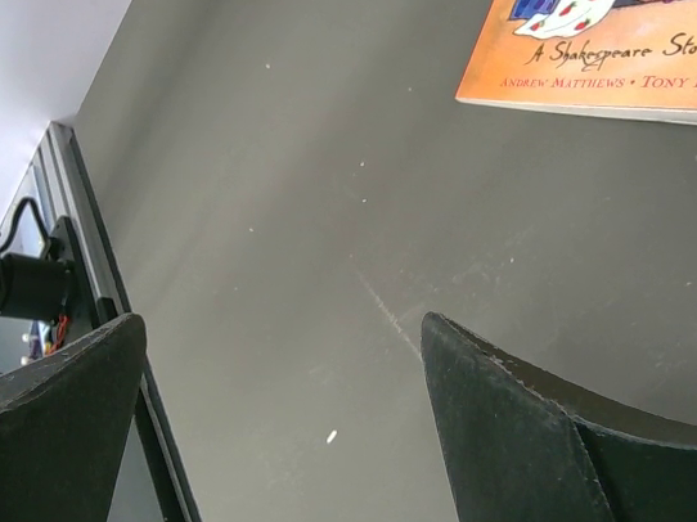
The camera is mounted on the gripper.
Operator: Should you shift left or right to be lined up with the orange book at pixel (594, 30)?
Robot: right
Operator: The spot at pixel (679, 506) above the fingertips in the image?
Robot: no
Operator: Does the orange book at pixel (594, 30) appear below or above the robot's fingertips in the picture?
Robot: above
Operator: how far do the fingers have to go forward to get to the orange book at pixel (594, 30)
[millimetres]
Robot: 110
